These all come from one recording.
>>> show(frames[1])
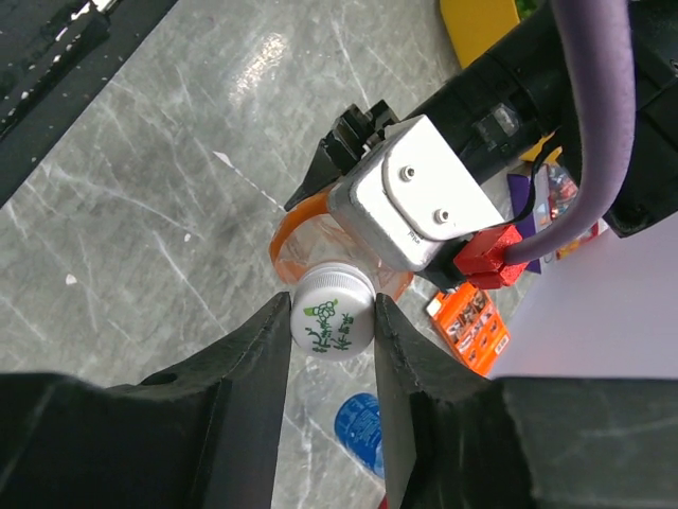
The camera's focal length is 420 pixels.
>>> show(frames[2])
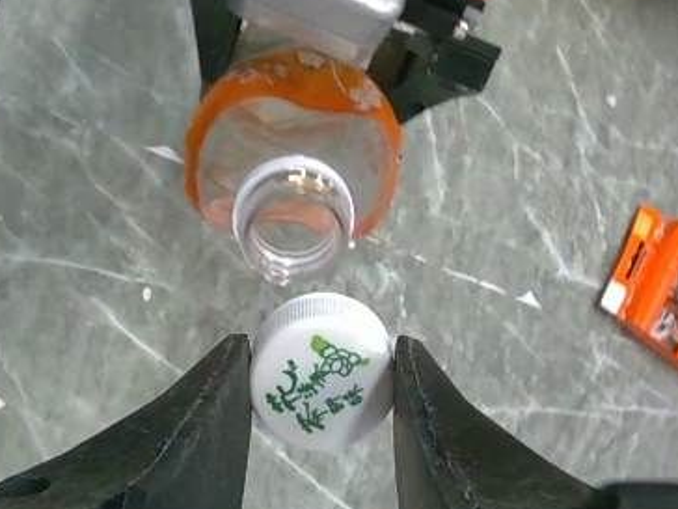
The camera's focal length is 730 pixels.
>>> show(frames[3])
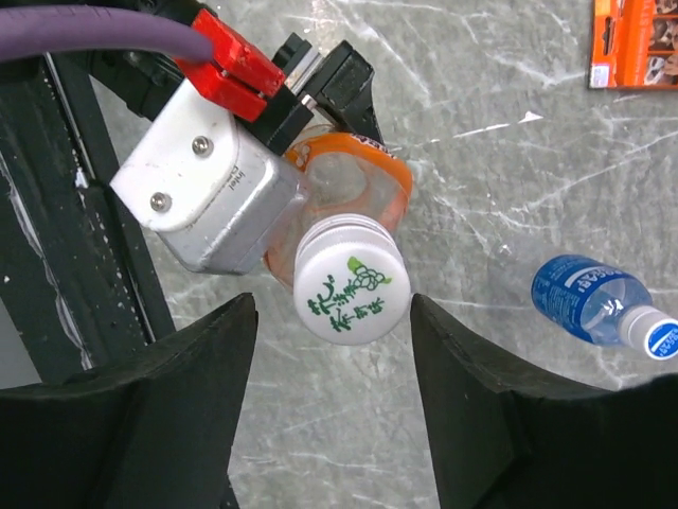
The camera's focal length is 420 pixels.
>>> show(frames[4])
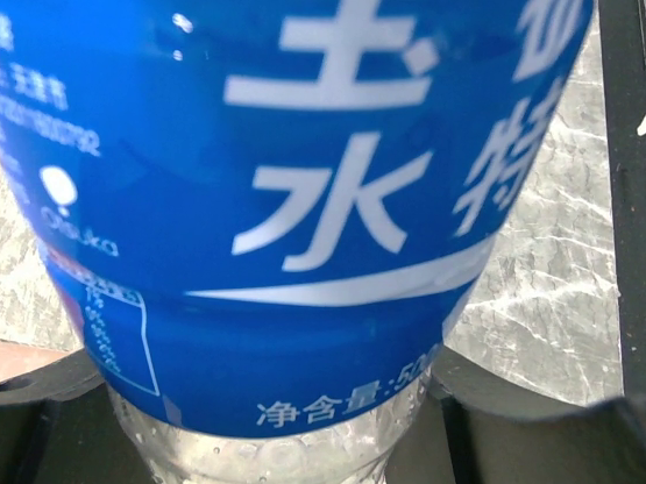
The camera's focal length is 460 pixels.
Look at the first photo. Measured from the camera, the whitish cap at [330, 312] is 14.2 centimeters away.
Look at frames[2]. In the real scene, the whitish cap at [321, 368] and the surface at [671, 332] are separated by 54.9 centimeters, point to point.
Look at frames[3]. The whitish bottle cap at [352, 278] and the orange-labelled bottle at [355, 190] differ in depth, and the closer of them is the whitish bottle cap.
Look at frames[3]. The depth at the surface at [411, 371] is 49.2 centimeters.
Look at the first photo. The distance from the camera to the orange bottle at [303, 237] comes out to 18.0 centimeters.
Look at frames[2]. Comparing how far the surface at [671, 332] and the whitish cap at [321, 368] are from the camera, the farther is the surface at [671, 332].
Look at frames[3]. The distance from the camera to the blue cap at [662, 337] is 27.0 centimeters.
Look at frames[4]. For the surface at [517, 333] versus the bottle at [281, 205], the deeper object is the surface at [517, 333].
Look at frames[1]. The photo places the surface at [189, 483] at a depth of 6.3 centimeters.
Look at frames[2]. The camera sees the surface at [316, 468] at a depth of 51.4 centimeters.
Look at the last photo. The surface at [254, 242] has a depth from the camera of 4.8 centimeters.
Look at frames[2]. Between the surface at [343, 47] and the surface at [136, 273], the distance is 30.1 centimeters.
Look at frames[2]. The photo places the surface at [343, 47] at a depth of 18.8 centimeters.
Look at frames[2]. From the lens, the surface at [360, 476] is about 52.8 centimeters away.
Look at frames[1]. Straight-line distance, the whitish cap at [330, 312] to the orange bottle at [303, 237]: 4.8 centimeters.
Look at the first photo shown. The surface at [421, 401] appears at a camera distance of 5.6 centimeters.
